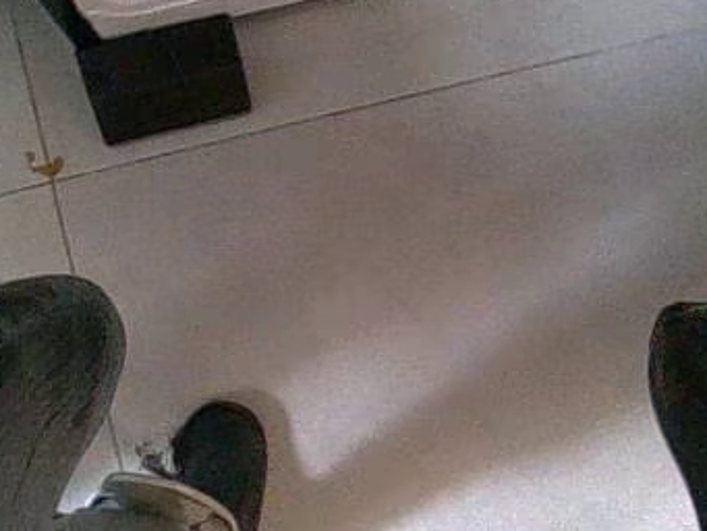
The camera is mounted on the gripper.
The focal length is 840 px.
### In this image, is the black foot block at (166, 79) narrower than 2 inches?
nope

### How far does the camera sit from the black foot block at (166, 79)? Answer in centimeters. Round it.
62 centimeters from the camera.

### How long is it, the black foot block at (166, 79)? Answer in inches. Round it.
around 4 inches

